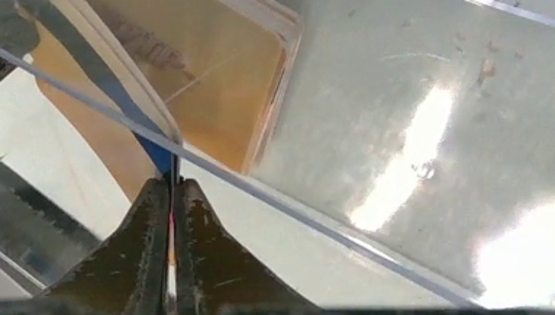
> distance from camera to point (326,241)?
19.5 cm
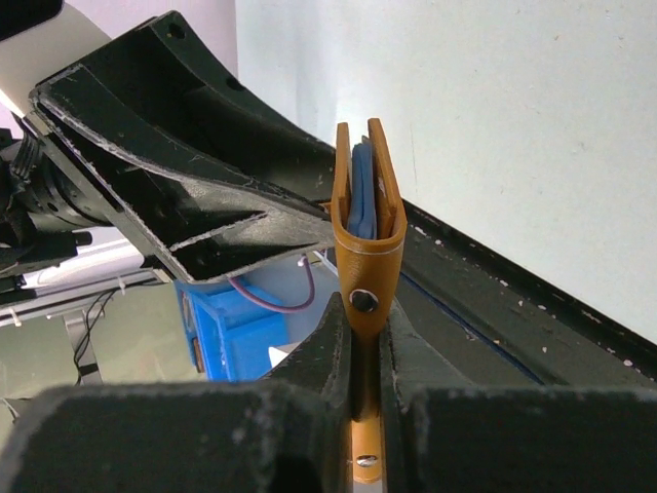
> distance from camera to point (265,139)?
20.9 cm
